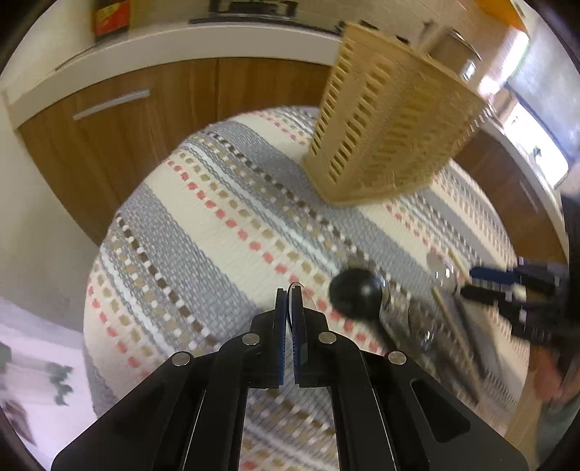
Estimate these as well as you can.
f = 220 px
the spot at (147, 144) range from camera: 30.7 centimetres.
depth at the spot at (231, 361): 6.5 centimetres.
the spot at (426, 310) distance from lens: 16.5 centimetres.
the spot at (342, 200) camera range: 19.2 centimetres.
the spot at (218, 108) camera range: 30.9 centimetres.
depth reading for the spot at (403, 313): 16.0 centimetres.
